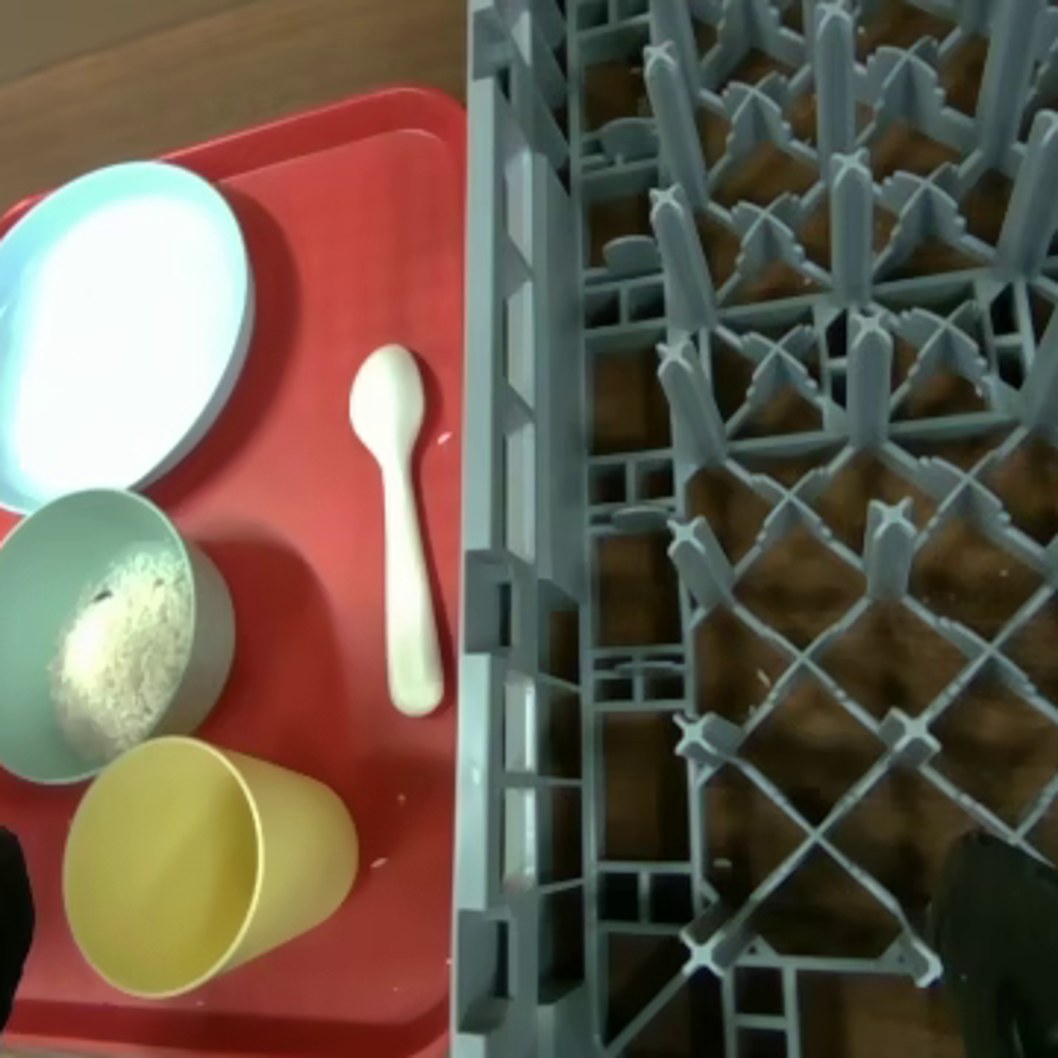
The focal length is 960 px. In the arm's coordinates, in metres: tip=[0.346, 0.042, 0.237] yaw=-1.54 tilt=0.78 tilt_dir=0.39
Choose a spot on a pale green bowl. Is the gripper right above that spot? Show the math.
Pale green bowl: at (101, 524)
Where the gripper would land: (723, 835)
Gap right in the image: about -0.248 m
Gap up in the image: about 0.123 m
Image right, in the arm's axes = (cos(yaw), sin(yaw)) = (cos(-1.54), sin(-1.54)) = (0.031, -1.000)
Image up, in the arm's axes = (-sin(yaw), cos(yaw)) = (1.000, 0.031)
Move = gap right * image right + gap up * image up = -0.248 * (0.031, -1.000) + 0.123 * (1.000, 0.031) = (0.115, 0.252) m
New position = tip + move = (0.346, 0.042) + (0.115, 0.252) = (0.461, 0.294) m
Length of the move = sqrt(0.115^2 + 0.252^2) = 0.277 m
Lined up (within 0.02 m)? 0.277 >= 0.02, so no
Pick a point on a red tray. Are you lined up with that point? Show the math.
Red tray: at (336, 177)
Where the gripper would land: (723, 835)
Gap right in the image: about -0.160 m
Gap up in the image: about 0.295 m
Image right, in the arm's axes = (cos(yaw), sin(yaw)) = (cos(-1.54), sin(-1.54)) = (0.031, -1.000)
Image up, in the arm's axes = (-sin(yaw), cos(yaw)) = (1.000, 0.031)
Move = gap right * image right + gap up * image up = -0.160 * (0.031, -1.000) + 0.295 * (1.000, 0.031) = (0.290, 0.169) m
New position = tip + move = (0.346, 0.042) + (0.290, 0.169) = (0.636, 0.211) m
Length of the move = sqrt(0.290^2 + 0.169^2) = 0.336 m
Lined up (within 0.02 m)? 0.336 >= 0.02, so no
